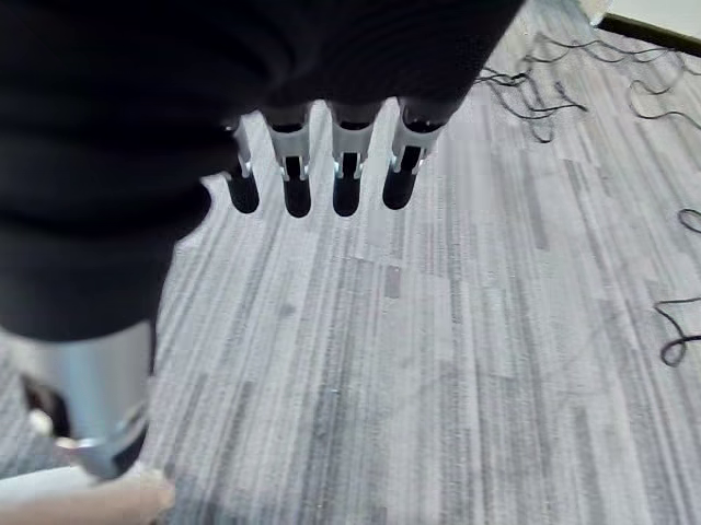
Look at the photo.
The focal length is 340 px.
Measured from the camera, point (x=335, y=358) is 23 inches away.
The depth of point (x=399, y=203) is 6 inches.
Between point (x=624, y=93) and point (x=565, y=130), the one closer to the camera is point (x=565, y=130).
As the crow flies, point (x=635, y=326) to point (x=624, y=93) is 39 inches.
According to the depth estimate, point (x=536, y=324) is 27 inches from the camera.
